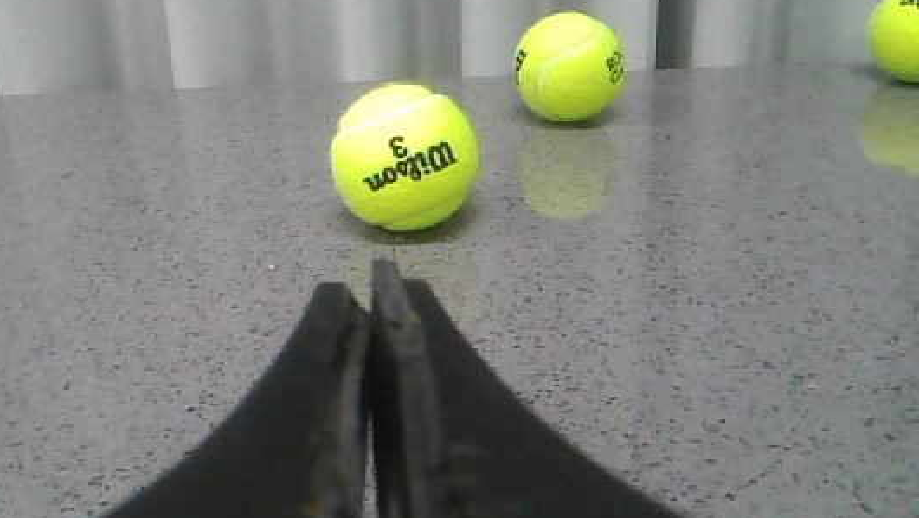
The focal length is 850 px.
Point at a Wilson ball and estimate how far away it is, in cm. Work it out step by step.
Pixel: (404, 156)
Endpoints: (331, 157), (478, 157)
Apparent size = 478 − 331 = 147 px
Physical size ≈ 6.6 cm
Depth = focal length × physical size / apparent size = 850 × 6.6 / 147 = 38.2 cm
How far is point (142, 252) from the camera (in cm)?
39.3
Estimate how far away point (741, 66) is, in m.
0.646
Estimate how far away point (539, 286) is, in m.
0.340
